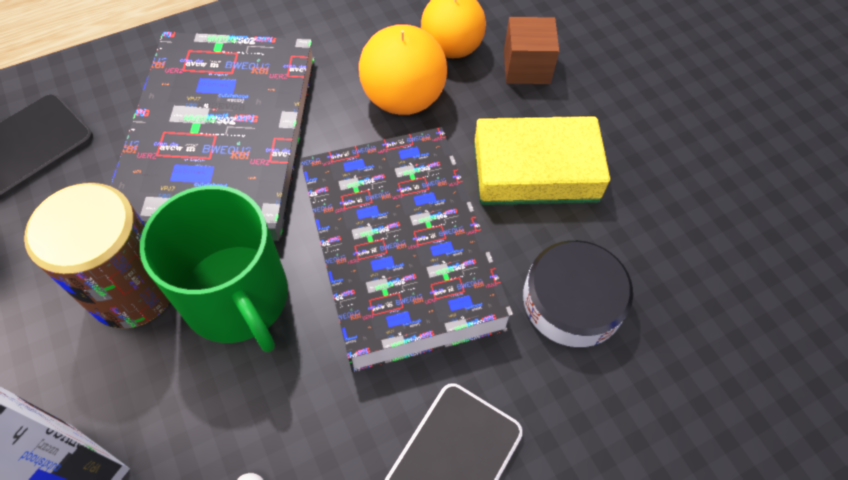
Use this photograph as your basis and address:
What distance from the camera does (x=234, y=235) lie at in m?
0.563

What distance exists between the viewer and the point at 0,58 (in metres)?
1.698

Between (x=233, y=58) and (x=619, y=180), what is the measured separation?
394 millimetres

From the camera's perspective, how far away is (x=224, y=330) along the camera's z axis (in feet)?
1.702

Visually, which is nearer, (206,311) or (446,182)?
(206,311)

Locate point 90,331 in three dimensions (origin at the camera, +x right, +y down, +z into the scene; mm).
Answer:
(-273, 75, 545)

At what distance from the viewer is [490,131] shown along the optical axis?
60.7 centimetres

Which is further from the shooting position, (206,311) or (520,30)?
(520,30)

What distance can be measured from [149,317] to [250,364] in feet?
0.303

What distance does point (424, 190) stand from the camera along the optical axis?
57.6 centimetres

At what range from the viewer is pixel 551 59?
0.653 meters

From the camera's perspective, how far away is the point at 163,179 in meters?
0.588

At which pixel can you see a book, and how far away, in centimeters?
[402,249], 54.8 centimeters

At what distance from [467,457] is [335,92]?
379 millimetres

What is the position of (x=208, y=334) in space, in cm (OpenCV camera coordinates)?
(-17.1, 7.5, 52.9)

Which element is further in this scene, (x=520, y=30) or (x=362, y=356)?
(x=520, y=30)

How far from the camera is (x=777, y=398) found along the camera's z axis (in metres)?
0.528

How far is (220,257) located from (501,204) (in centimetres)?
25.4

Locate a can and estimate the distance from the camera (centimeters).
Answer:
[577, 293], 53.1 centimeters
